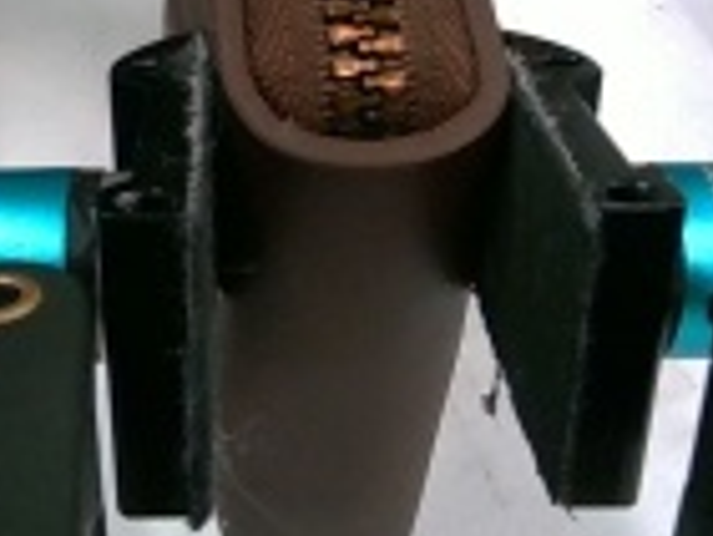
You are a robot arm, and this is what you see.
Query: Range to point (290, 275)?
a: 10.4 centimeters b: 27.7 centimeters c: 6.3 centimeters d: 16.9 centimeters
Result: a
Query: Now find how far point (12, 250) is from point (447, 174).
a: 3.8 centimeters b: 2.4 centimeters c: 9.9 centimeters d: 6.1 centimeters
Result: a
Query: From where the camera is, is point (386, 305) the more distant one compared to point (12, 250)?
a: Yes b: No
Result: a
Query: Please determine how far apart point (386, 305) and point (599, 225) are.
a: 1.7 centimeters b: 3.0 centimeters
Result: b
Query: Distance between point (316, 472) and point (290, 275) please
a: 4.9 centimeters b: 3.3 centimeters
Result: b
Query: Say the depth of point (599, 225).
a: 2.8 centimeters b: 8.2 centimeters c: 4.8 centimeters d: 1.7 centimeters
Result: b
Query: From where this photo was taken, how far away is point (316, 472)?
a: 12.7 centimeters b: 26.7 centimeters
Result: a
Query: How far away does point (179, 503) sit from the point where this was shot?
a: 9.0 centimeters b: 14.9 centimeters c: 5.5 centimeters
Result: a
